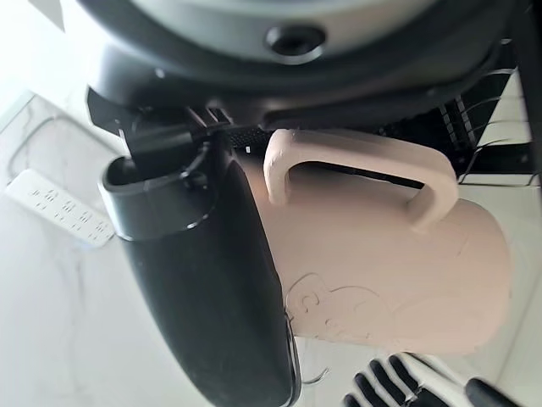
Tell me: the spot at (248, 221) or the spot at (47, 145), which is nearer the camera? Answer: the spot at (248, 221)
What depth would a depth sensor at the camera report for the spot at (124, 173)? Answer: around 2.4 inches
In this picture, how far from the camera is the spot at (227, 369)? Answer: around 3.0 inches
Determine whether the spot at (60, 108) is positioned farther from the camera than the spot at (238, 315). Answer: yes
